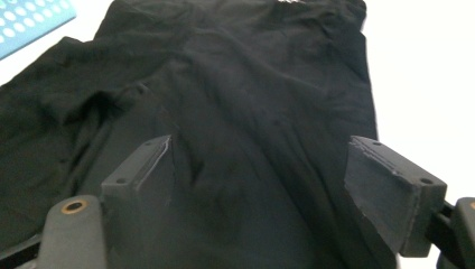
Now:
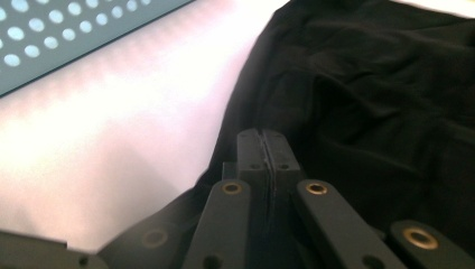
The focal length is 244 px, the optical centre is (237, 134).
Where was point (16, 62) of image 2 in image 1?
out of view
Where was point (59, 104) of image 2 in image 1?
out of view
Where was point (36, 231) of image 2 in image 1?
out of view
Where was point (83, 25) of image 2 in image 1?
out of view
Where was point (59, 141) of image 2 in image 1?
out of view
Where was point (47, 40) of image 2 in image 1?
out of view
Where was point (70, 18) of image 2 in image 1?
out of view
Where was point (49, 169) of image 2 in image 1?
out of view
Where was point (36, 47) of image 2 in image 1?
out of view
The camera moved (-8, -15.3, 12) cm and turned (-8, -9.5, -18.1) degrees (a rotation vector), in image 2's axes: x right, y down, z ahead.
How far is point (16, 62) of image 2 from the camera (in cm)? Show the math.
Same point in image 1: out of view, so can't triangulate
Depth by eye ≈ 19.0 cm
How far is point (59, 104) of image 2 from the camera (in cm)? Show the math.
Same point in image 1: out of view, so can't triangulate
Depth by eye ≈ 19.1 cm
